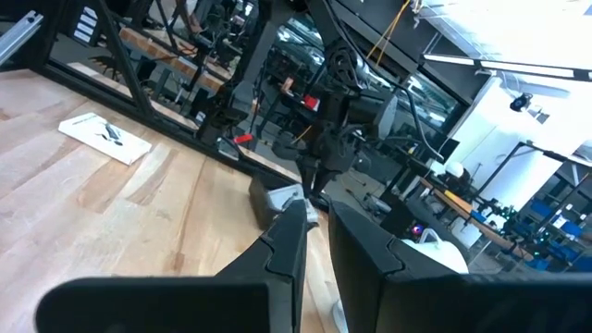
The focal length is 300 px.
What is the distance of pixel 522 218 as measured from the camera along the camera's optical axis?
10.636 ft

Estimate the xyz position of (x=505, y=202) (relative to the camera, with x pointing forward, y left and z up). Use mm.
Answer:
(3717, -2616, -451)

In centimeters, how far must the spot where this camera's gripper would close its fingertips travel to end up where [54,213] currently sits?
35.6

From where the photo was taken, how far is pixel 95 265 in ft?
1.000

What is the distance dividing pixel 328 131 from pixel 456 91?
16.105 ft

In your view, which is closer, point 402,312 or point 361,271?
point 402,312

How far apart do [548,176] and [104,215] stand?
4.475 m

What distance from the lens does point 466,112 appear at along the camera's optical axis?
15.048 feet

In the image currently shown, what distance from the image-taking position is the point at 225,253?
43.5cm

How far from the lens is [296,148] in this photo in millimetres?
550

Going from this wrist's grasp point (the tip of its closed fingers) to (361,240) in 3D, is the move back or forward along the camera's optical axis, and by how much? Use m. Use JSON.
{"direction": "back", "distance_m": 0.034}

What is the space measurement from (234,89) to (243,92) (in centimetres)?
2.2

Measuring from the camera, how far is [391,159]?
4568mm

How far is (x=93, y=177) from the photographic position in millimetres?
418

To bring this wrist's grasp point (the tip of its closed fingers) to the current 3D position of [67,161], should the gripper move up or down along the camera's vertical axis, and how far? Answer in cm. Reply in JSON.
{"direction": "up", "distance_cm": 2.5}

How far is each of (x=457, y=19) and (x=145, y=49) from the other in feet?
13.165

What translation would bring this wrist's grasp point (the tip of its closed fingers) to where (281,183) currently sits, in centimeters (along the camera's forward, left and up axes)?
(61.2, 4.2, -2.4)

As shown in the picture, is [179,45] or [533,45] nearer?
[179,45]

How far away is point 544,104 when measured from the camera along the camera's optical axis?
13.263 ft

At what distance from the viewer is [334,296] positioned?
0.495 metres

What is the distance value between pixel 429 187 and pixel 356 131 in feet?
11.528

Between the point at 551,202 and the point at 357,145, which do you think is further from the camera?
the point at 551,202

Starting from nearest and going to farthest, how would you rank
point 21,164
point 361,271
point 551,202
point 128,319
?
point 128,319 < point 361,271 < point 21,164 < point 551,202

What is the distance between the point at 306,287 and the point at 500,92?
5084 millimetres

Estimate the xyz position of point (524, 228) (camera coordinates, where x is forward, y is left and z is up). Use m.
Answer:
(3.158, -2.431, -0.668)

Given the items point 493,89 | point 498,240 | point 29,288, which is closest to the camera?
point 29,288

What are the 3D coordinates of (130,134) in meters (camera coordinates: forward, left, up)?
(0.572, 0.312, 0.059)
